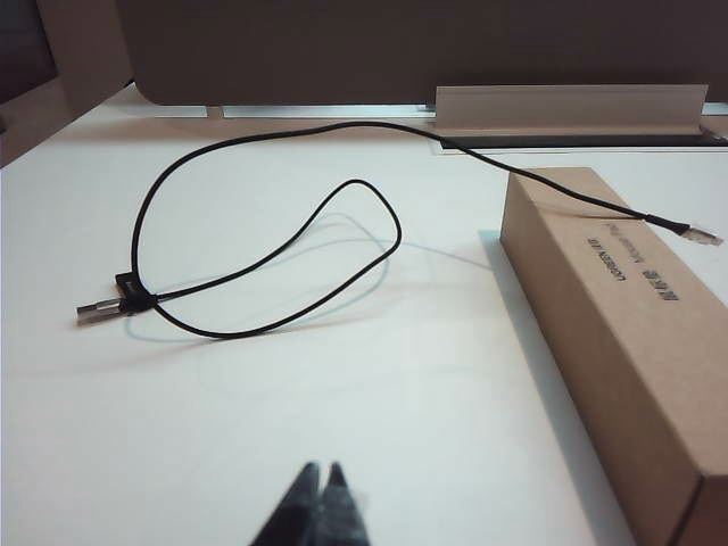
the brown cardboard box seen at <635, 330> left or right of hand	right
TCP approach offset of the brown cardboard box seen at <635, 330> (m)	0.139
